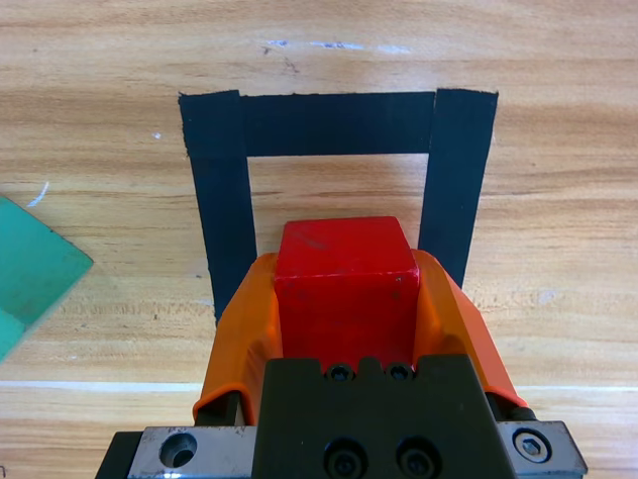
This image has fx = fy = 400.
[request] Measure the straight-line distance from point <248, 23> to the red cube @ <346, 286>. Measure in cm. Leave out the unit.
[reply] 8.3
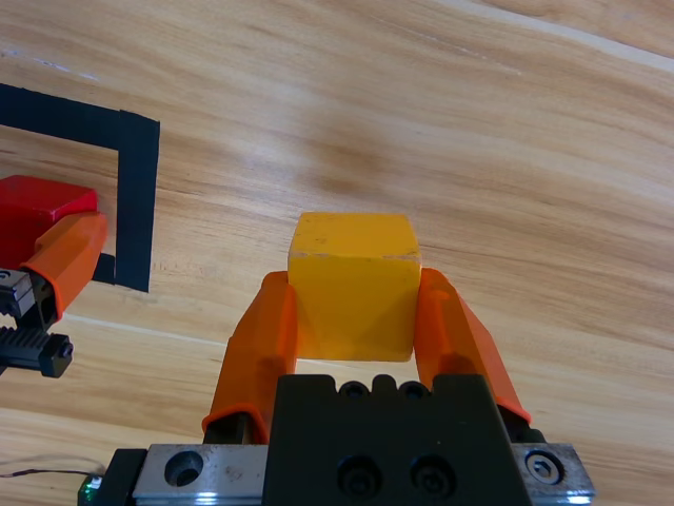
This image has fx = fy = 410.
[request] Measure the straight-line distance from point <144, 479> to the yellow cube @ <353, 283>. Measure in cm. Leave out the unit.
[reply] 7.5
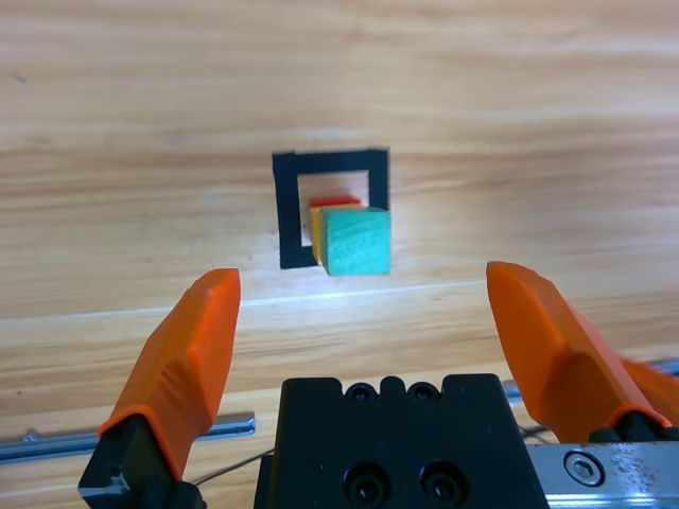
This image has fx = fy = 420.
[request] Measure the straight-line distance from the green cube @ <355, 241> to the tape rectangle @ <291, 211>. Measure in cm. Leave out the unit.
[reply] 12.5
